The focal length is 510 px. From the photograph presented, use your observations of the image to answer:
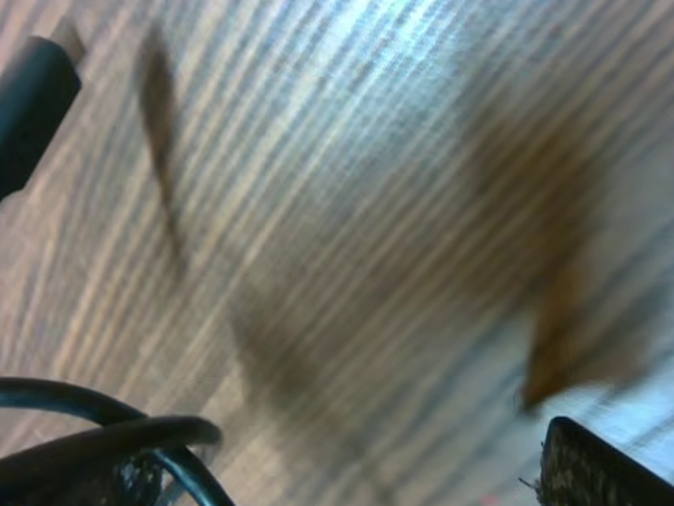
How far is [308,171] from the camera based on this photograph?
0.10m

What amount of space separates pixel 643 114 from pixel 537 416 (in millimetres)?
63

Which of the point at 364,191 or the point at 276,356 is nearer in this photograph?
the point at 364,191

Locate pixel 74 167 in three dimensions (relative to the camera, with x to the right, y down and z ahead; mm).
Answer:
(-62, -20, 122)

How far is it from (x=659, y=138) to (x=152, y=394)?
0.13 m

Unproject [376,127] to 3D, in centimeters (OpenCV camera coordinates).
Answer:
(0.8, -2.4, 9.6)

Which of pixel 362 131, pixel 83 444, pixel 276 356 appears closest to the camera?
pixel 83 444

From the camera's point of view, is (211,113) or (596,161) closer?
(596,161)

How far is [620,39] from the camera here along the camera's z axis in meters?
0.08

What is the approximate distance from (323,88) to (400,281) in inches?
1.62

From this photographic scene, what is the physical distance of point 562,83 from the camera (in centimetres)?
8.3

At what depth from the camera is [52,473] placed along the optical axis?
0.209 feet

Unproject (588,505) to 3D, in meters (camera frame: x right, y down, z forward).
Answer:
(0.038, 0.038, 0.075)

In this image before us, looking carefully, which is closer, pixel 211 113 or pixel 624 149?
pixel 624 149

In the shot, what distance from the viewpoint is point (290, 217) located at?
108 millimetres

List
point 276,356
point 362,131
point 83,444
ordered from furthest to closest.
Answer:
1. point 276,356
2. point 362,131
3. point 83,444

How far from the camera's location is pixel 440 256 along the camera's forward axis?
0.328ft

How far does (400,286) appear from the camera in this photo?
105 millimetres

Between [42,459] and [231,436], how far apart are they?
0.07 metres

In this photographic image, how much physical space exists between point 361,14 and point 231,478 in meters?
0.12

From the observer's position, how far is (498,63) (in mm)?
85

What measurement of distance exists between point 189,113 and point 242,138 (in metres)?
0.01

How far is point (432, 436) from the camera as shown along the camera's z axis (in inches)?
4.52
